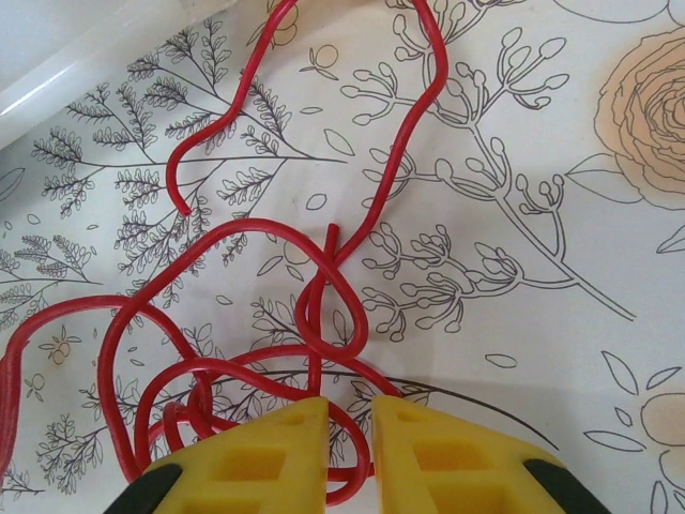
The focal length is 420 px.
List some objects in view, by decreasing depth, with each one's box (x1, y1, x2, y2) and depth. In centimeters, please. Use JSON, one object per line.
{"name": "red cable", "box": [0, 0, 448, 505], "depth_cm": 10.5}
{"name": "white plastic container", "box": [0, 0, 235, 149], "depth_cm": 10.2}

